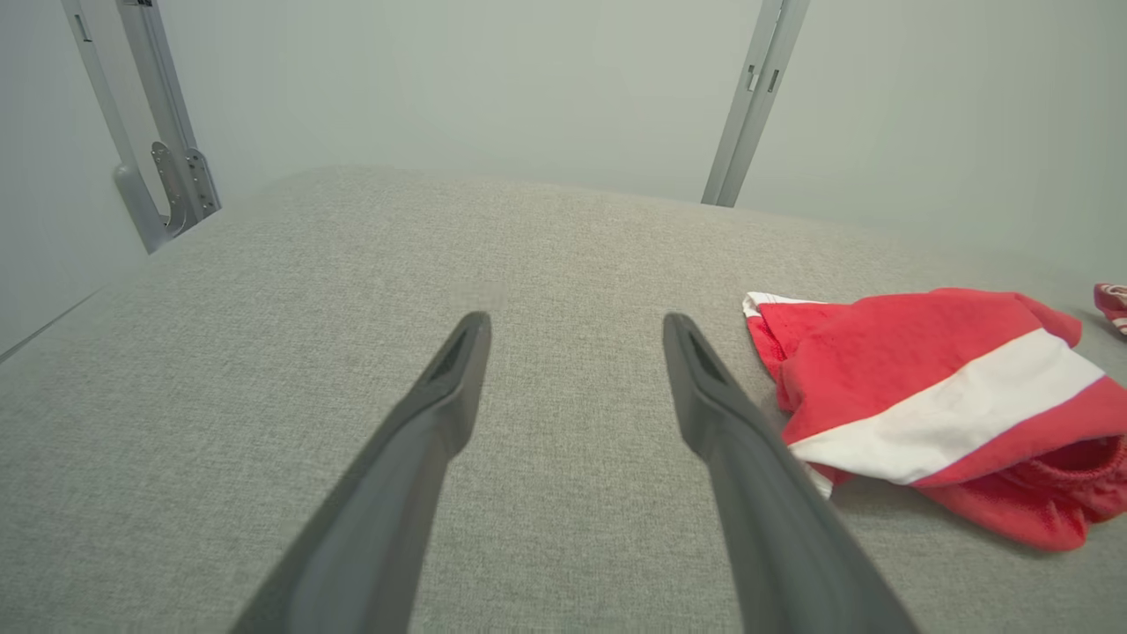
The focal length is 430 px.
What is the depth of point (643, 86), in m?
0.64
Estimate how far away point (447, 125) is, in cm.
69.2
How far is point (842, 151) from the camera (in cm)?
68.9
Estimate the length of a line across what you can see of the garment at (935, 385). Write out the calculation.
True size ≈ 11.0 cm
Endpoints: (935, 291), (935, 500)
Size in the image = 500 - 291 = 209 px
